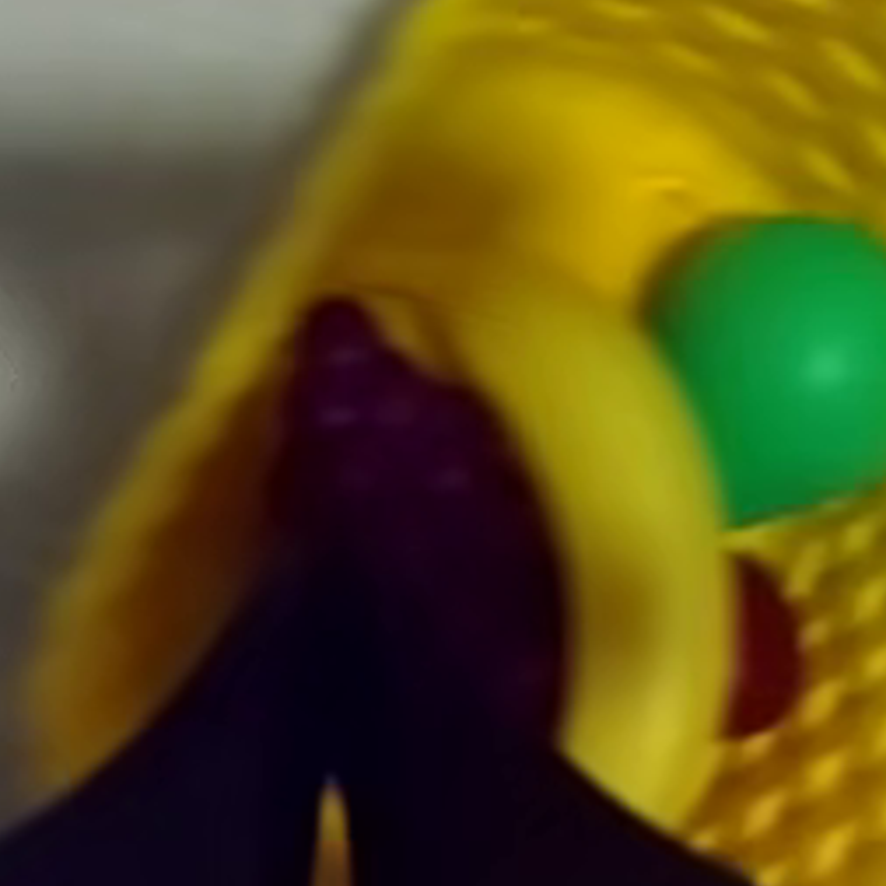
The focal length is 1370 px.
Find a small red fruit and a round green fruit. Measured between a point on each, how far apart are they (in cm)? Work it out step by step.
Small red fruit: at (768, 649), depth ≈ 26.9 cm
Round green fruit: at (796, 355), depth ≈ 25.7 cm
Difference across the image ≈ 6.2 cm
Depth difference = 26.9 - 25.7 = 1.2 cm
Straight-line distance = √(difference across the image² + depth difference²) = √(6.2² + 1.2²) = 6.3 cm
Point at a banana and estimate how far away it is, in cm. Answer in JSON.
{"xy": [618, 502], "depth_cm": 23.9}
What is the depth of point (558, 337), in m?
0.242
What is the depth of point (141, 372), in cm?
27.8
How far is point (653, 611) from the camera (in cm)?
23.9
